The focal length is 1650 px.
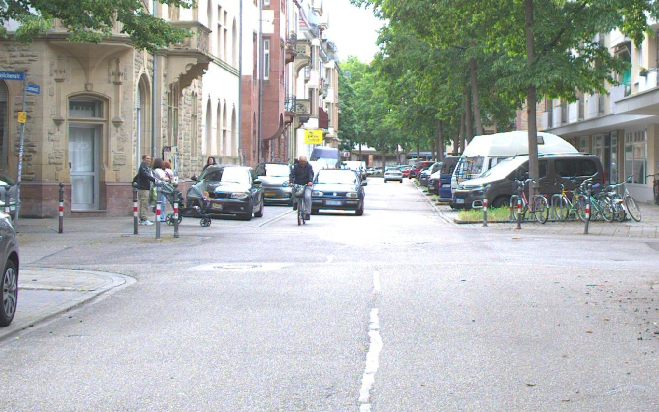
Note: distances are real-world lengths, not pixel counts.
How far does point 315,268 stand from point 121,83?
20.9 meters

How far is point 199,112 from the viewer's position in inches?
2110

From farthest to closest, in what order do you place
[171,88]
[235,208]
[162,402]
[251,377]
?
[171,88]
[235,208]
[251,377]
[162,402]

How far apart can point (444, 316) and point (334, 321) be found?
1098 millimetres

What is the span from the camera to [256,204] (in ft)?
142

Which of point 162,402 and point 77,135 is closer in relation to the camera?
point 162,402

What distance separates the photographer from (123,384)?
11516 millimetres

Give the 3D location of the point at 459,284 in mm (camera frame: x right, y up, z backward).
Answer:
(1529, -917, -19397)

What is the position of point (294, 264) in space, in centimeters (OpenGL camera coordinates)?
(-50, -83, -2375)

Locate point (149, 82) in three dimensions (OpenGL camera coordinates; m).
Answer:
(-4.70, 3.20, -43.21)

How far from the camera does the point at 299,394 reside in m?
10.8

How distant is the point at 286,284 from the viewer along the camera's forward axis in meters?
19.9

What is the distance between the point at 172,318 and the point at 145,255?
10.2m

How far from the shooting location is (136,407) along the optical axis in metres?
10.4

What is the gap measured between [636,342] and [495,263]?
9.31 meters

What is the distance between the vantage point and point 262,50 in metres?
77.2

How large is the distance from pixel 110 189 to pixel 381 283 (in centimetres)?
2366

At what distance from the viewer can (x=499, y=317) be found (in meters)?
15.7

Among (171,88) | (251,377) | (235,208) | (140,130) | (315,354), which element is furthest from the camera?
(171,88)

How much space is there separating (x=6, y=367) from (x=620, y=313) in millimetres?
6468

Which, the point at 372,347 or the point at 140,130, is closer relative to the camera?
the point at 372,347

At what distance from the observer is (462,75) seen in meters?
66.7

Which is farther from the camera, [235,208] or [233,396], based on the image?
[235,208]
